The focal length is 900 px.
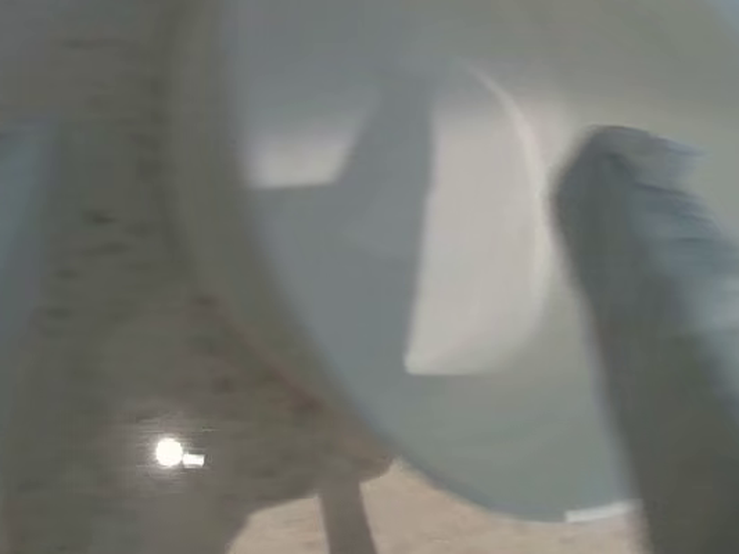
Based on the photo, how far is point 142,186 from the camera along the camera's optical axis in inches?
6.58

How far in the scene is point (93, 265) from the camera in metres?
0.162

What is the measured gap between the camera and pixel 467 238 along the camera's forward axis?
0.182m

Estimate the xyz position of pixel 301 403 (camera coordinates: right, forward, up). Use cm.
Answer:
(-1.5, 18.9, -2.6)

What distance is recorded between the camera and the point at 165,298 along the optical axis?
17.2 cm

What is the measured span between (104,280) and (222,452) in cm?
4.3

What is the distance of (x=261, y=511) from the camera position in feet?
0.612

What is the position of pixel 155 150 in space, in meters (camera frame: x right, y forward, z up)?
(-0.041, 0.168, 0.024)

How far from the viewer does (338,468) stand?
0.196m

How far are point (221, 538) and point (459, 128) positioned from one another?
0.312 ft

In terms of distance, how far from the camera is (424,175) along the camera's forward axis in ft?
0.586

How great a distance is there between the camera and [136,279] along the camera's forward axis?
0.168 metres

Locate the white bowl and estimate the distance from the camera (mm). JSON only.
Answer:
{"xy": [517, 117], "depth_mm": 186}

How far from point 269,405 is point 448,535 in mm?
56

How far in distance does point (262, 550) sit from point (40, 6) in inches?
4.61
